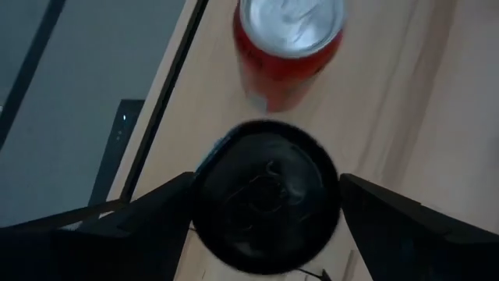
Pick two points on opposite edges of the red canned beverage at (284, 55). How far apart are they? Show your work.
True size ≈ 5.3 cm
Endpoints: (238, 55), (333, 55)
Size in the image = 333 - 238 = 95 px
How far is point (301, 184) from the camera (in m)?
0.09
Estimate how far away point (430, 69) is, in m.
0.30
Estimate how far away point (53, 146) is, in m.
1.11
